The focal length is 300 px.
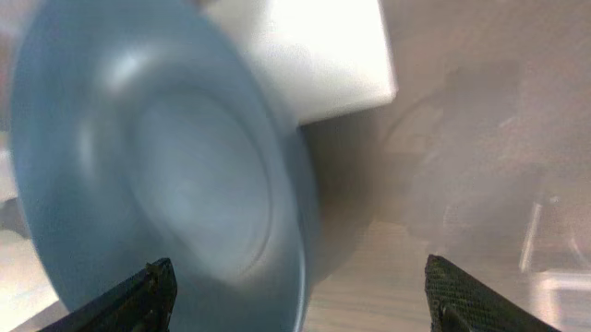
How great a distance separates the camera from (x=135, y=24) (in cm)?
15.8

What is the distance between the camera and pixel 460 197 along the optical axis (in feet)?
0.398

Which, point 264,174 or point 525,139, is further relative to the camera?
point 264,174

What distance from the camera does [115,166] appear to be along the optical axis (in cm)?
19.8

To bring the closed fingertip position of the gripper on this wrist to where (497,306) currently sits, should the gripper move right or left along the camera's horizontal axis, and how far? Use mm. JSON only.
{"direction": "right", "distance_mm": 44}

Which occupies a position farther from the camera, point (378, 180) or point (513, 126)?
point (378, 180)

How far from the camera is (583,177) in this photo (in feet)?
0.336

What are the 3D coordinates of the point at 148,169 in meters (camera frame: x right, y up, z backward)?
(-0.093, -0.003, -0.192)

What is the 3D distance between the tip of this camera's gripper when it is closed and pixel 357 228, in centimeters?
5.9

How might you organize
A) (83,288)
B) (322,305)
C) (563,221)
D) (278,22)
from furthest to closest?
1. (83,288)
2. (322,305)
3. (278,22)
4. (563,221)

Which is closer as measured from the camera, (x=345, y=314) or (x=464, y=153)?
(x=464, y=153)

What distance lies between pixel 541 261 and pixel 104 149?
0.780 ft

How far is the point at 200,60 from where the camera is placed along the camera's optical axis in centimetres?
15.6

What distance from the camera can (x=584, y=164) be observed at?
10.2cm

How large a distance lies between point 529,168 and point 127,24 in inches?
7.78

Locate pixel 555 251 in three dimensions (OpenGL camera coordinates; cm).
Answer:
(9.8, -3.2, -11.0)

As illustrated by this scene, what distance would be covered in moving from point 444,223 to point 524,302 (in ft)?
0.138

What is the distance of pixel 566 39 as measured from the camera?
3.84 inches

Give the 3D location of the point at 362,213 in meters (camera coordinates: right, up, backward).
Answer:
(0.033, -0.023, -0.142)

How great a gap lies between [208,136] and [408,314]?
5.37 inches

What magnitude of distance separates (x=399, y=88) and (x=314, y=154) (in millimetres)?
49

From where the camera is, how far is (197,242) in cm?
18.6

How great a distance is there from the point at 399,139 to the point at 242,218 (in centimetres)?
9.3

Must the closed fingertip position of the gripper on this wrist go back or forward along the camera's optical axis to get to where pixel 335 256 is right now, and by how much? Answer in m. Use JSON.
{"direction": "forward", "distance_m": 0.058}

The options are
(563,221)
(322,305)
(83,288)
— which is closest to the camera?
(563,221)

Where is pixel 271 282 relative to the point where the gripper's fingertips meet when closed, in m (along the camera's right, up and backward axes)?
(-0.011, -0.028, -0.065)

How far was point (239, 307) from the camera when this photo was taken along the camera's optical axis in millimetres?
165
